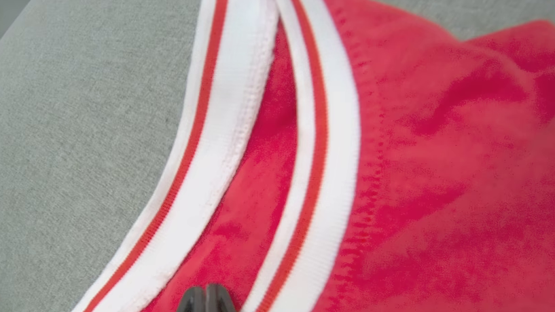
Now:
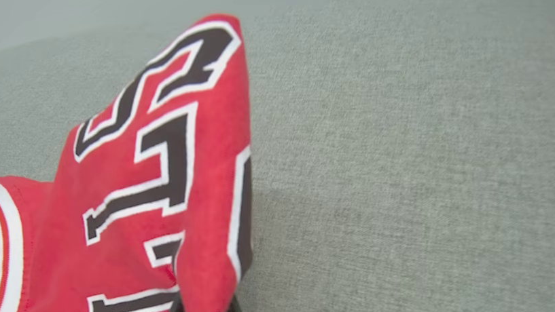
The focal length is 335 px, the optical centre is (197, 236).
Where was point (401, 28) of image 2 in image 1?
out of view
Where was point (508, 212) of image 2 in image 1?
out of view
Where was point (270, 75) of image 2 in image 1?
out of view
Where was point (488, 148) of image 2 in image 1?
out of view
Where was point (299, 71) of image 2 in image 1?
out of view
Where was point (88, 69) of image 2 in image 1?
out of view
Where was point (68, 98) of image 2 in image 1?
out of view
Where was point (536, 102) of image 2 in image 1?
out of view
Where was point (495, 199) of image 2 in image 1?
out of view
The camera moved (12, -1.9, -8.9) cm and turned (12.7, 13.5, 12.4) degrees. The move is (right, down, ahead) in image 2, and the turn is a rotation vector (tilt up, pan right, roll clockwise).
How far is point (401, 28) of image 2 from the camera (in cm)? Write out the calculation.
Same point in image 1: out of view, so can't triangulate
Depth ~ 22.2 cm
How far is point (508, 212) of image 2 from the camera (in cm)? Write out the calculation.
Same point in image 1: out of view, so can't triangulate
Depth ~ 13.3 cm
